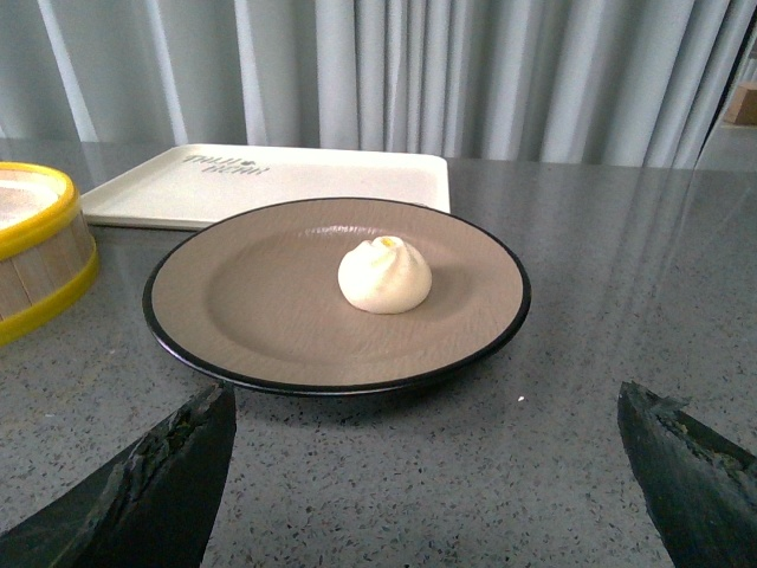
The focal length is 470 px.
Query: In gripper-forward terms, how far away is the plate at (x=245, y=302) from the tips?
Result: Around 0.174 m to go.
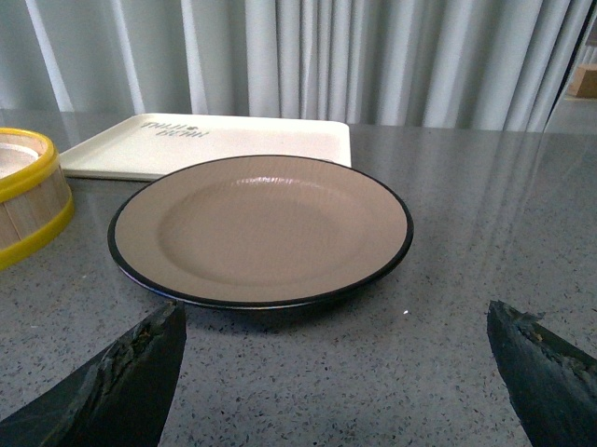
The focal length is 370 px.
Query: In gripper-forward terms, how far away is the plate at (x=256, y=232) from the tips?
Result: Around 0.190 m to go.
